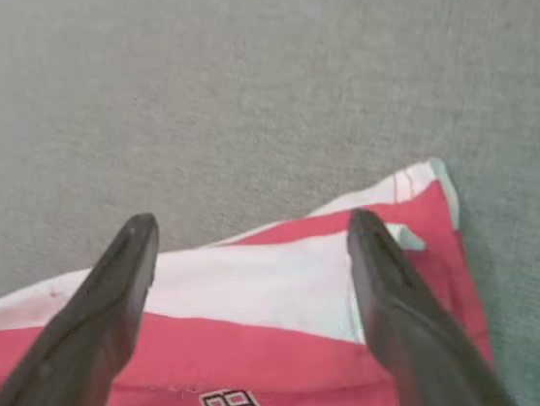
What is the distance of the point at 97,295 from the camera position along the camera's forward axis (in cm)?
8.4

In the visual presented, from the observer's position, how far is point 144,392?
0.635ft

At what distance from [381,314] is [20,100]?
1.025ft

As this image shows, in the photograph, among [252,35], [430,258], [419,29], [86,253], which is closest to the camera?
[430,258]

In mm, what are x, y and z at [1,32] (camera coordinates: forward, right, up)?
(348, -205, 130)

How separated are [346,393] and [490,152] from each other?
3.47 inches

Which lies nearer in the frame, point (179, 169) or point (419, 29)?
point (419, 29)

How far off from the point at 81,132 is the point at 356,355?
20.8 centimetres

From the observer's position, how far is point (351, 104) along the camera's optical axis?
18.1 centimetres

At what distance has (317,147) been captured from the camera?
0.186m

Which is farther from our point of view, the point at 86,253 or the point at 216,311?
the point at 86,253

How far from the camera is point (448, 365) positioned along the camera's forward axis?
70mm

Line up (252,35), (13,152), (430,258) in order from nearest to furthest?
(430,258) → (252,35) → (13,152)

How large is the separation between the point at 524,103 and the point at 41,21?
0.999ft

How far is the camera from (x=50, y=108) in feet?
0.962

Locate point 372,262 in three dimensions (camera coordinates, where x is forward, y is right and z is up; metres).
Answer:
(0.090, 0.019, -0.011)

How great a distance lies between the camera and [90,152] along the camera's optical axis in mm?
266

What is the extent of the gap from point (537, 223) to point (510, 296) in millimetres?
23

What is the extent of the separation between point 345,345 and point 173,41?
173 millimetres

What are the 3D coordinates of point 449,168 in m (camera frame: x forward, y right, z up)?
(0.159, 0.059, 0.011)

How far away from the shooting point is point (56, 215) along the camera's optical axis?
281 millimetres

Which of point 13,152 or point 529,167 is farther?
point 13,152

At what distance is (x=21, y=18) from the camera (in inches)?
13.12
